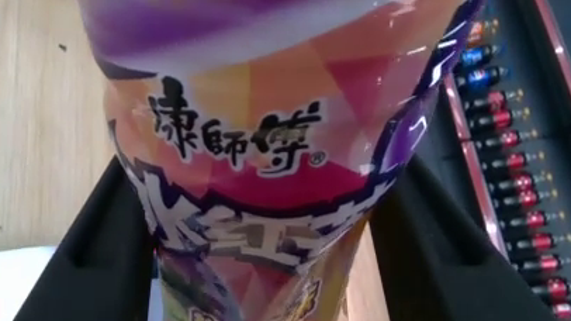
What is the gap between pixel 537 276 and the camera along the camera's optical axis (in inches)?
83.73

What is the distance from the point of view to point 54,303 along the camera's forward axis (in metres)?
0.07

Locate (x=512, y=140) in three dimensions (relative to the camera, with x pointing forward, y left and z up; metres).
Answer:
(2.282, -1.054, 0.098)

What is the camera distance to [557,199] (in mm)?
2198

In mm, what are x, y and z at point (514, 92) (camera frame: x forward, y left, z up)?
(2339, -1091, 332)

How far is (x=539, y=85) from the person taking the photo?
2337 millimetres

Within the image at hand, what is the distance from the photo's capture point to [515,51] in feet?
7.84

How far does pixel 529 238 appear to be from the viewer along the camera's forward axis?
216.7 cm

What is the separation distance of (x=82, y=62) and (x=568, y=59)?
8.426ft

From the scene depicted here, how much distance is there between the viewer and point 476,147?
2.30 meters

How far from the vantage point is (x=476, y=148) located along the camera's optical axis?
2295 millimetres

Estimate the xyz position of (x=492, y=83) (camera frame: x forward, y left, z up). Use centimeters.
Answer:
(236.4, -100.6, 37.8)

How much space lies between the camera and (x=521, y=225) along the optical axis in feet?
7.17
